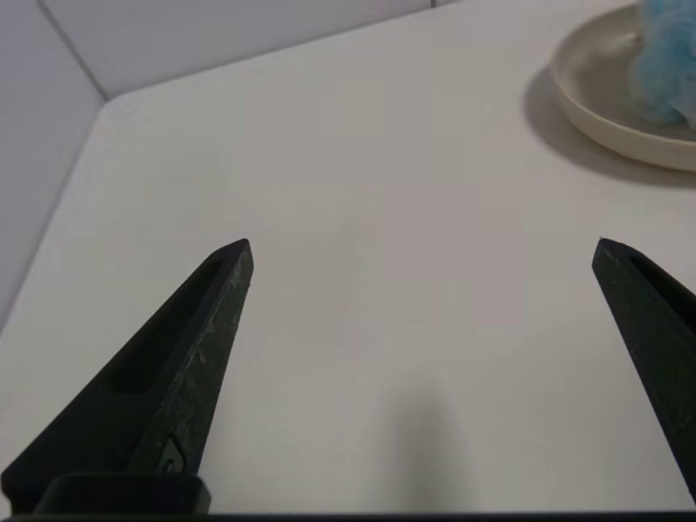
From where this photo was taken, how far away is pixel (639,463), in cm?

about 18.7 cm

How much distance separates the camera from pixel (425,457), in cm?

about 21.2 cm

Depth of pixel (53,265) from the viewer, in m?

about 0.372 m

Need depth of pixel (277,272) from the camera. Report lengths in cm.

about 30.9 cm

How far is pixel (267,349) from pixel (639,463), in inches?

about 7.6 in

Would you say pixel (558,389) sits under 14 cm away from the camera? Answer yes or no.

no

